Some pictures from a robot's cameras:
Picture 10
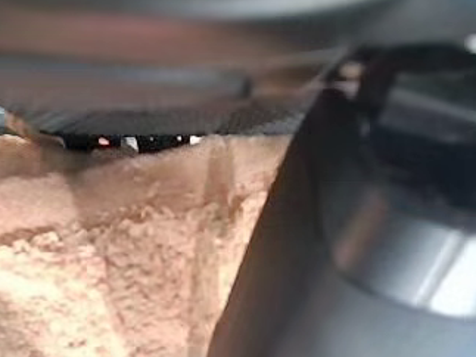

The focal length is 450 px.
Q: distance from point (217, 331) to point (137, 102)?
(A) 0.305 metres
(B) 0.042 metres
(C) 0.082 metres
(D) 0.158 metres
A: (B) 0.042 metres
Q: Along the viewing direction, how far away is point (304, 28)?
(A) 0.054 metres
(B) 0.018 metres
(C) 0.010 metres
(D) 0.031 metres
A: (A) 0.054 metres
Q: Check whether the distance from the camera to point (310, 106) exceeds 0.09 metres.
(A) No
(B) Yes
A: (A) No
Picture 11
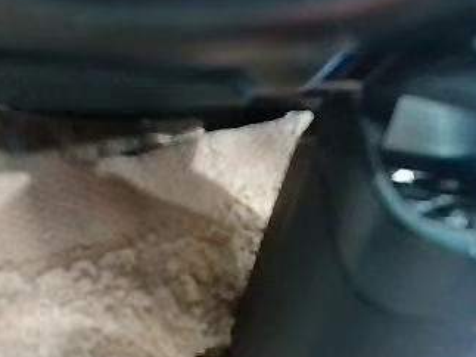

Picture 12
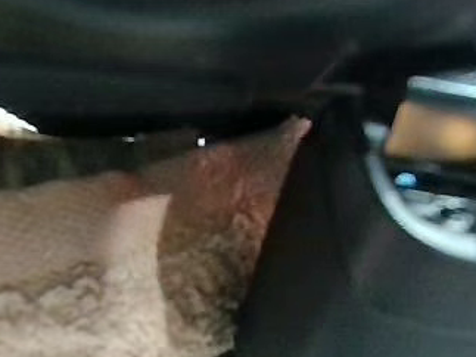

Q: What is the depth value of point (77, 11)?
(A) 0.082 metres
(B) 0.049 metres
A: (B) 0.049 metres
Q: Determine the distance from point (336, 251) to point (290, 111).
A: 0.025 metres
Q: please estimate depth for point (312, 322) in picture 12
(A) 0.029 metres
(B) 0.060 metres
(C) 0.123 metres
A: (B) 0.060 metres
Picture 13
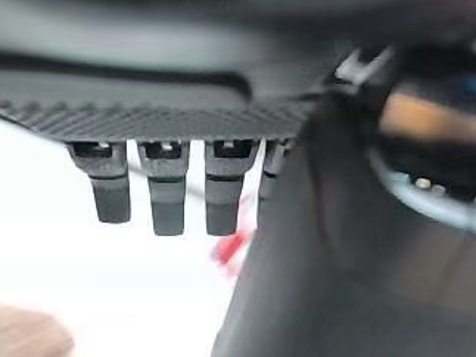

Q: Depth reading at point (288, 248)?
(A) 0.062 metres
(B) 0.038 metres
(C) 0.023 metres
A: (A) 0.062 metres
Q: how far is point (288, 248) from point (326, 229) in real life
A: 0.007 metres
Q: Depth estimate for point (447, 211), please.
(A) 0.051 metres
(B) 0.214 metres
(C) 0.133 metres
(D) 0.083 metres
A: (A) 0.051 metres
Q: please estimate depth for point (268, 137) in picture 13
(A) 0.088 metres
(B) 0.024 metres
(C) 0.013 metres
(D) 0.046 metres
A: (A) 0.088 metres
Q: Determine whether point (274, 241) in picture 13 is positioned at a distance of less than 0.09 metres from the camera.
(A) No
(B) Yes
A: (B) Yes
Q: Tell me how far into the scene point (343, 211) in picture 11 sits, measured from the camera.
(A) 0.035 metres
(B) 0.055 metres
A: (B) 0.055 metres
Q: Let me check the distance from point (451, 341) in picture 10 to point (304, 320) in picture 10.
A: 0.018 metres
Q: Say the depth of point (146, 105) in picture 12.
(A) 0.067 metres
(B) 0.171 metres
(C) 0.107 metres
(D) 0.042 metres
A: (A) 0.067 metres
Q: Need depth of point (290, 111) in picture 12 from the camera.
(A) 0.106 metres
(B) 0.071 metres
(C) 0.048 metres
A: (B) 0.071 metres
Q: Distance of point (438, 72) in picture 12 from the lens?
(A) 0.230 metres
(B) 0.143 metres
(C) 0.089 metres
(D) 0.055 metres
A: (D) 0.055 metres
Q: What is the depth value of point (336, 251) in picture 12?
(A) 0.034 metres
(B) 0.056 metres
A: (B) 0.056 metres
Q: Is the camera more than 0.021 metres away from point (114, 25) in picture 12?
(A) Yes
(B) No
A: (A) Yes
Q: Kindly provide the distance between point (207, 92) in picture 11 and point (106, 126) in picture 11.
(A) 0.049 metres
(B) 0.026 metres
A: (B) 0.026 metres
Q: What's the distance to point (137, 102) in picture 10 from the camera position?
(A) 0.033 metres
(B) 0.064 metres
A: (B) 0.064 metres
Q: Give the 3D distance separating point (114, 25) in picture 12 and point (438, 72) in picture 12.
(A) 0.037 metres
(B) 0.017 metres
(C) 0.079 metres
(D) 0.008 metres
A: (A) 0.037 metres
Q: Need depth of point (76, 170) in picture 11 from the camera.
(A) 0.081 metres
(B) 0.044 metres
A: (A) 0.081 metres
